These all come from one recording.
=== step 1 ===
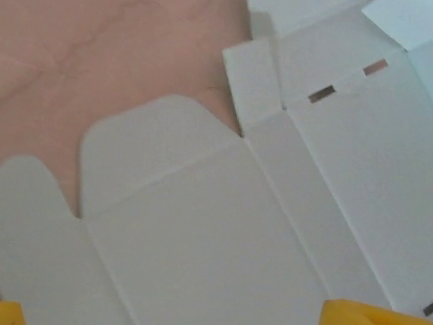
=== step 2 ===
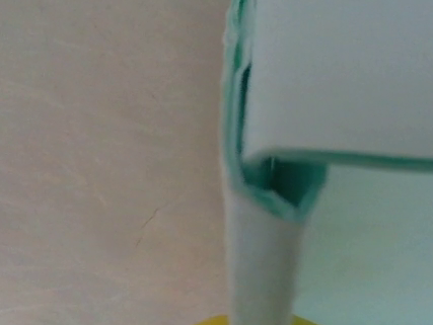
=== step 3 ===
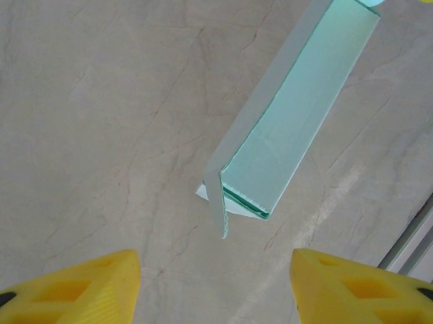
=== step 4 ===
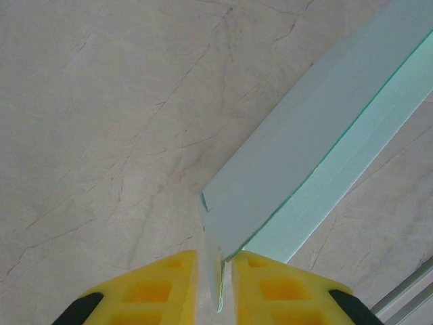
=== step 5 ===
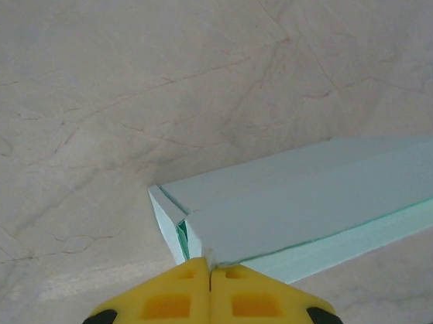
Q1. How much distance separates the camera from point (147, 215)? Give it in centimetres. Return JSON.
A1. {"result_cm": 21.2}

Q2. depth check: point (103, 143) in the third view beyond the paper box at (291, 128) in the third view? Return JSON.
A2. {"result": true}

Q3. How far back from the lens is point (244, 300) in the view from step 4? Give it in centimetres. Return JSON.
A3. {"result_cm": 6.4}

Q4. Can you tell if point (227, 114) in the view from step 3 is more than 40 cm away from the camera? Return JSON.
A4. {"result": false}

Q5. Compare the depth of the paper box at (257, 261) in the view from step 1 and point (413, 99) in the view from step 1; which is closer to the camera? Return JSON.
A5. {"result": "paper box at (257, 261) in the view from step 1"}

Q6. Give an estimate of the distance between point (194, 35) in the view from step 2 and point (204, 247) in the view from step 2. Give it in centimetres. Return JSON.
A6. {"result_cm": 5.4}

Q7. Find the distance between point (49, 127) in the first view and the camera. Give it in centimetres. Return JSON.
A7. {"result_cm": 17.8}

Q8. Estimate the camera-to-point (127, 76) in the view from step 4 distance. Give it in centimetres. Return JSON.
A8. {"result_cm": 21.8}

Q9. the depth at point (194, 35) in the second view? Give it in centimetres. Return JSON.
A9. {"result_cm": 7.0}

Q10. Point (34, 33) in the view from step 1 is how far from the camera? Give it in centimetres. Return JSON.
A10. {"result_cm": 18.8}

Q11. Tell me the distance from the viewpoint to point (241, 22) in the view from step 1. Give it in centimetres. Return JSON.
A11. {"result_cm": 25.9}

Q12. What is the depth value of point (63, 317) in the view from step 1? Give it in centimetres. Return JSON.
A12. {"result_cm": 15.9}

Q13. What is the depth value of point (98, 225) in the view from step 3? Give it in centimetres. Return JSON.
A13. {"result_cm": 24.2}

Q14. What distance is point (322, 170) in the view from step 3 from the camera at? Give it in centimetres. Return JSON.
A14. {"result_cm": 25.6}

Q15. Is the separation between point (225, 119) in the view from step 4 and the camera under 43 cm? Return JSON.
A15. {"result": true}

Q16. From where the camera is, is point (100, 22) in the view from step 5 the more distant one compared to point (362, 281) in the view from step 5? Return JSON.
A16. {"result": false}

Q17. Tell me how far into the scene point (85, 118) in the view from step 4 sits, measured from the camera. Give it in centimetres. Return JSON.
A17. {"result_cm": 21.8}

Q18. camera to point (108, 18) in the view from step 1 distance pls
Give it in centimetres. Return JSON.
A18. {"result_cm": 21.1}

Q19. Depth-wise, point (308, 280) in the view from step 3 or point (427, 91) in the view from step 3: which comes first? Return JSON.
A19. {"result": "point (308, 280) in the view from step 3"}

